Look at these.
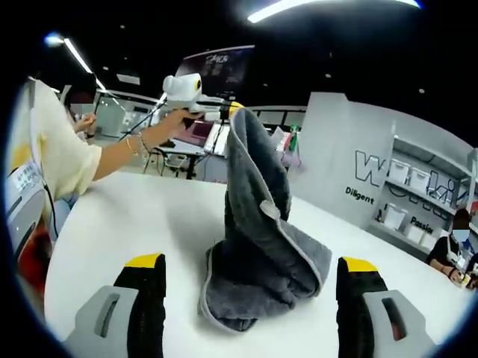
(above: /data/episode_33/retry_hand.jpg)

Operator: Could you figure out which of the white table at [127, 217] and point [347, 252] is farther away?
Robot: Point [347, 252], it's more distant.
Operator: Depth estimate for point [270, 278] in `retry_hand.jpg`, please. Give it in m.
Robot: 0.189 metres, roughly.
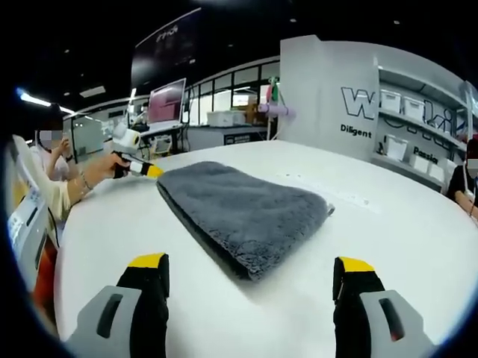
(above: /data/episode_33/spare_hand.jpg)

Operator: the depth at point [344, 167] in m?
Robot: 0.547 metres, roughly.
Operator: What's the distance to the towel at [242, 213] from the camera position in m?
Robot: Estimated at 0.214 metres.
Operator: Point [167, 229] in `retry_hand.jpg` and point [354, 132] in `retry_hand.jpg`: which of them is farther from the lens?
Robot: Looks like point [354, 132] in `retry_hand.jpg`.
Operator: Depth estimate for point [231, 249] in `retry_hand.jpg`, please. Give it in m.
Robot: Approximately 0.225 metres.
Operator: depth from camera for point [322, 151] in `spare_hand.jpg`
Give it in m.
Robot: The depth is 0.815 metres.
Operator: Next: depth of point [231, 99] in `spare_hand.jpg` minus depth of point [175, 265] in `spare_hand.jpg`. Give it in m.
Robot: The gap is 4.074 metres.
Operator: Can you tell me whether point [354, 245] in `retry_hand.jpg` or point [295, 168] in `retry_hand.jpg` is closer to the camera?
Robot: Point [354, 245] in `retry_hand.jpg` is the nearer one.
